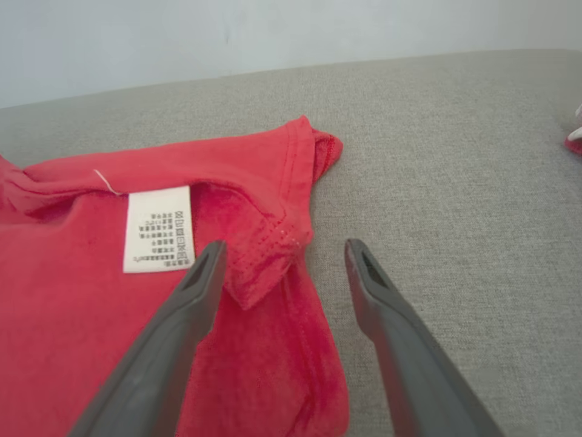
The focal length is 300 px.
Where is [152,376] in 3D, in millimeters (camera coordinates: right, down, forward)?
(-30, 34, 62)

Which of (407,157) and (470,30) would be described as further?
(470,30)

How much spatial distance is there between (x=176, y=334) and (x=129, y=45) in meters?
0.576

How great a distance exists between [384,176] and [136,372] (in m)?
0.183

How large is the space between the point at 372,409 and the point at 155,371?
0.102 m

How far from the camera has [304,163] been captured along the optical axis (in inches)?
7.39

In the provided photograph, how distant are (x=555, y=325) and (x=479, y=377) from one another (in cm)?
4.8

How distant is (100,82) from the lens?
54.5 centimetres

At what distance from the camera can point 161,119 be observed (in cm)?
29.8

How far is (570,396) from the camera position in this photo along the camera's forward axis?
0.114 metres

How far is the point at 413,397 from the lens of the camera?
0.059 meters

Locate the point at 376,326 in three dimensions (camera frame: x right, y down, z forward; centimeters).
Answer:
(2.4, 3.0, 7.9)

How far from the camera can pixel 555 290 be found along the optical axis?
5.57 inches

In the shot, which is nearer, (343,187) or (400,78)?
(343,187)

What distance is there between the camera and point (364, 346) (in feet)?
0.449

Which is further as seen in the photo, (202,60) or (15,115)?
(202,60)

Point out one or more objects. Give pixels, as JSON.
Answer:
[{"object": "white care label", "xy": [158, 229]}]

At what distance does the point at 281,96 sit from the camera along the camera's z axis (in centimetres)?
29.9
